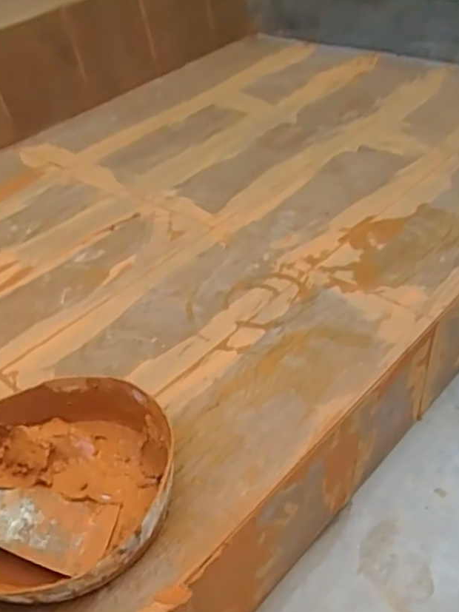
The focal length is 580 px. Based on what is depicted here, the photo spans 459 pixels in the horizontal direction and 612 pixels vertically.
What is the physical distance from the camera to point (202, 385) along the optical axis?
1.725 feet

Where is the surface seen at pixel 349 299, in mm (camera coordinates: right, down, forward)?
(124, -3, 596)

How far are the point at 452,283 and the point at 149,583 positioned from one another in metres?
0.42

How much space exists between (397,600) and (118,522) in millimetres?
270

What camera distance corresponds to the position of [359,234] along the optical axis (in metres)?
0.69

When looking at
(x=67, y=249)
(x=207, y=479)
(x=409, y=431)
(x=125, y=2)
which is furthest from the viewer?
(x=125, y=2)

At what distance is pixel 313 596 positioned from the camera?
49.7 centimetres

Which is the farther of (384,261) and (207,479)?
(384,261)

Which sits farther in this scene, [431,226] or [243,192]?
[243,192]

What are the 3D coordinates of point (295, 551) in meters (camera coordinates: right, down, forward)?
(0.061, 0.232, 0.509)

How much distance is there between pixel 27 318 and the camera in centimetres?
64.7

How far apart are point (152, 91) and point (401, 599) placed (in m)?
0.98

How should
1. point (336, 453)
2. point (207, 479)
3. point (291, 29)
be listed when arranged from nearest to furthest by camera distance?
point (207, 479) → point (336, 453) → point (291, 29)

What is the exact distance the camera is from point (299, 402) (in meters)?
0.49

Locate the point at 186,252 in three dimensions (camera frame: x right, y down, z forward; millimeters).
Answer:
(-47, -56, 714)

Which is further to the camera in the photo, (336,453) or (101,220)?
(101,220)

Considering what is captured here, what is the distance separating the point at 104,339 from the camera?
0.60 m

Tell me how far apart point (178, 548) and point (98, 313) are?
12.08 inches

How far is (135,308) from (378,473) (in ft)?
1.03

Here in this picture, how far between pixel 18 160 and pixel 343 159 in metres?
0.50

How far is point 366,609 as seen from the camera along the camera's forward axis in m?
0.48

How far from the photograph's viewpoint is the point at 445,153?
2.726 feet

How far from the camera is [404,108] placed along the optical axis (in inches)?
37.95
